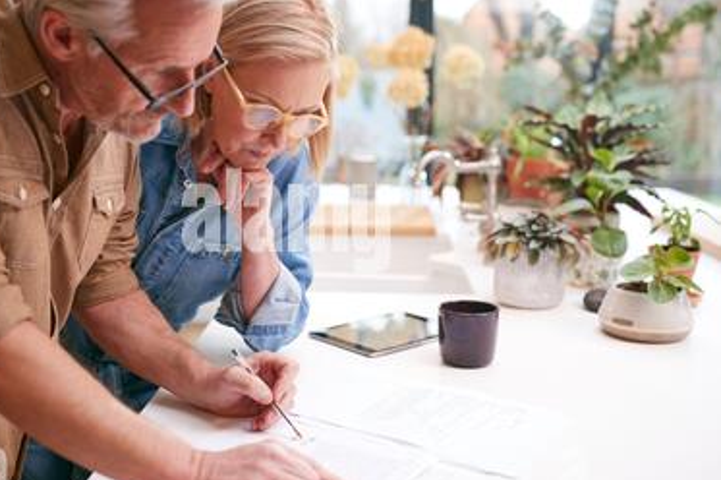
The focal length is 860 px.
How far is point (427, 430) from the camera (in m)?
1.163
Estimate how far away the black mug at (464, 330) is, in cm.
137.4
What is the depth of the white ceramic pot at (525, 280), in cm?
174.4
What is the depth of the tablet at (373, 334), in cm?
156.9
